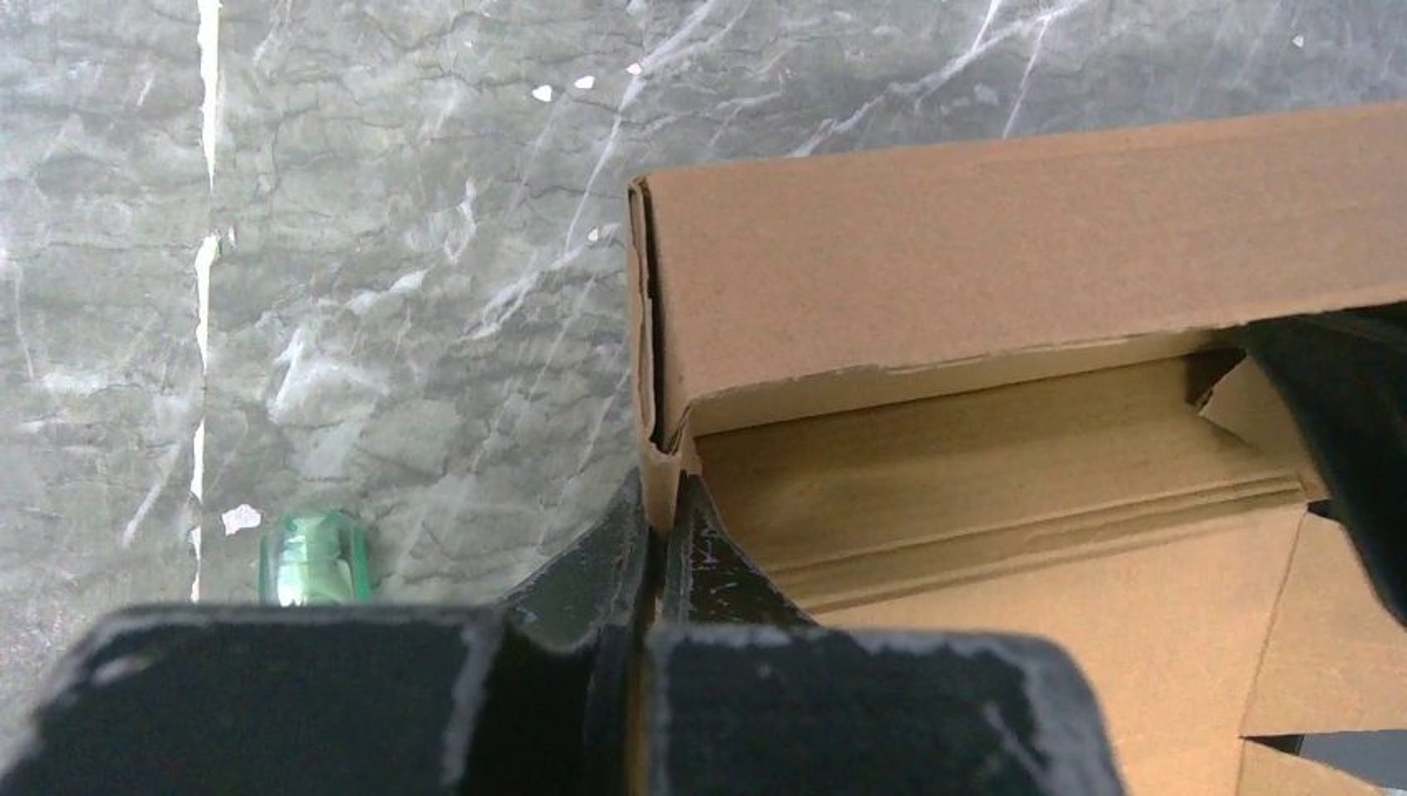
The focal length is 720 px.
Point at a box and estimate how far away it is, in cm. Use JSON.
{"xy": [964, 529], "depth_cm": 19.3}
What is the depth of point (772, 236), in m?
0.119
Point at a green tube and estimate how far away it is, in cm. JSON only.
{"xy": [314, 543], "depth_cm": 16.0}
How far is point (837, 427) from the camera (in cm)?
20.4
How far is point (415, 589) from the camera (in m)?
0.177
